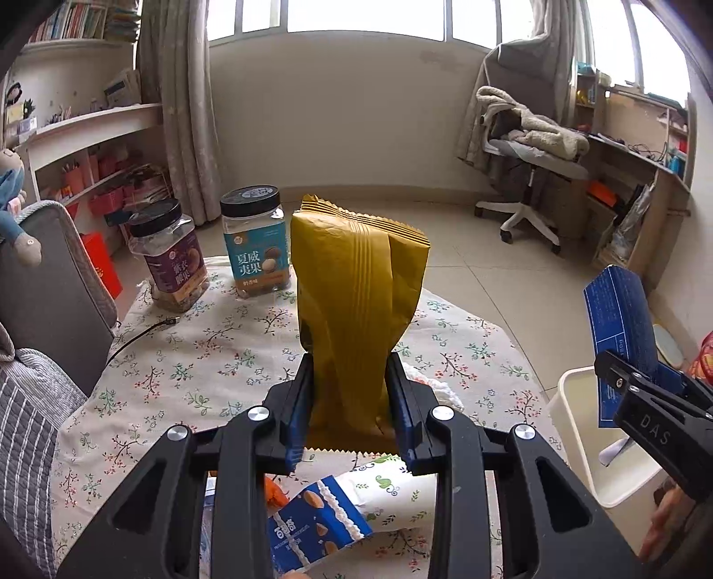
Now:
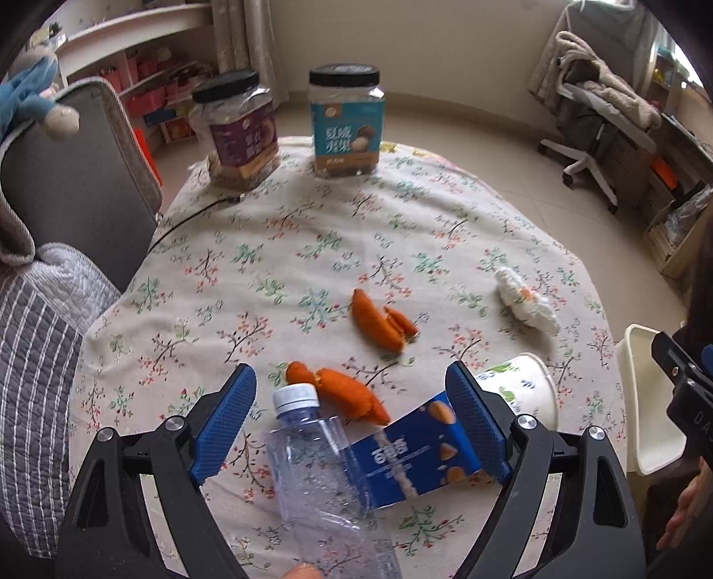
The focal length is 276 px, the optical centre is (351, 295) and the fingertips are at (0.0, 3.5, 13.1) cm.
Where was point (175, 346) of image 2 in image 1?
[130, 445]
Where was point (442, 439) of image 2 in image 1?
[316, 520]
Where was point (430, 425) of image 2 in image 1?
[306, 509]
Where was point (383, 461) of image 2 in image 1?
[282, 536]
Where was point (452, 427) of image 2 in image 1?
[320, 510]
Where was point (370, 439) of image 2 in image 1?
[272, 519]
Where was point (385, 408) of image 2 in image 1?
[287, 496]
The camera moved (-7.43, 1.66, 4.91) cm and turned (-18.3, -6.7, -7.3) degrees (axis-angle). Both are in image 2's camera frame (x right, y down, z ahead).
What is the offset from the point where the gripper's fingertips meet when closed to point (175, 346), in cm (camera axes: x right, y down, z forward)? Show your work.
Match in image 1: (130, 445)
Lens distortion: too large to triangulate
Depth ≈ 22.3 cm
Right of the camera ≈ -16.9 cm
Down from the camera ≈ 4.9 cm
Offset = (right, down, depth) - fingertips = (-16.9, 4.9, 22.3) - (0.0, 3.5, 13.1) = (-16.9, 1.4, 9.2) cm
Would the fingertips close on that exact spot? no
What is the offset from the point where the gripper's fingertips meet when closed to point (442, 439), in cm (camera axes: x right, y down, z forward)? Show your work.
Match in image 1: (316, 520)
Lens distortion: too large to triangulate
Depth ≈ 13.8 cm
Right of the camera ≈ 5.3 cm
Down from the camera ≈ 8.4 cm
Offset = (right, down, depth) - fingertips = (5.3, 8.4, 13.8) - (0.0, 3.5, 13.1) = (5.3, 4.9, 0.7) cm
Would the fingertips close on that exact spot? no
